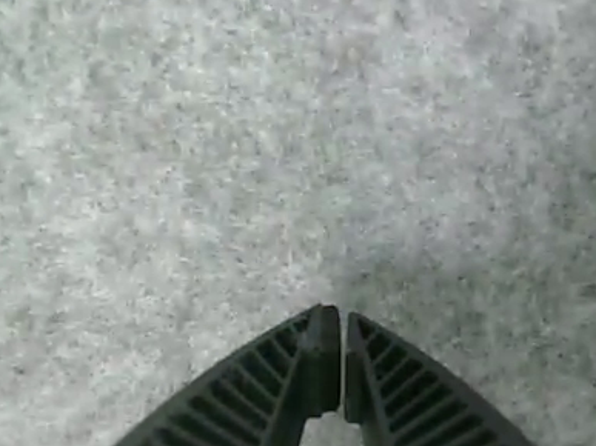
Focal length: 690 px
please estimate depth for pixel column 404, row 345
Give it in centimeters. -> 11.3 centimeters
please estimate depth for pixel column 247, row 268
Give it in centimeters. -> 14.0 centimeters
please estimate depth for pixel column 504, row 194
Give it in centimeters. -> 13.3 centimeters
please estimate depth for pixel column 561, row 219
Give it in centimeters. -> 13.1 centimeters
please estimate depth for pixel column 439, row 237
Give it in centimeters. -> 13.4 centimeters
please estimate depth for pixel column 157, row 389
Give it in centimeters. -> 14.1 centimeters
